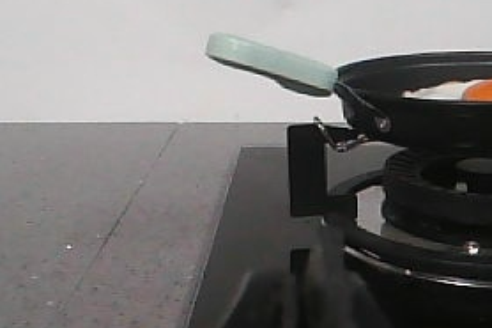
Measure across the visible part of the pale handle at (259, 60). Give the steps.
True size ≈ 6.3 cm
Edges: (208, 43), (336, 86)
Apparent size = sqrt((336 - 208)^2 + (86 - 43)^2) = 135 px
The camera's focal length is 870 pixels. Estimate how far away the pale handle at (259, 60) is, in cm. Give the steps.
Distance = focal length * true size / apparent size = 870 * 6.3 / 135 = 40.6 cm
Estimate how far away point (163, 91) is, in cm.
73.3
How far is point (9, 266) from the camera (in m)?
0.44
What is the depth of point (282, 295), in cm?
11.7
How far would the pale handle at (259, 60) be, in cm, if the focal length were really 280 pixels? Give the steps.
Distance = focal length * true size / apparent size = 280 * 6.3 / 135 = 13.1 cm
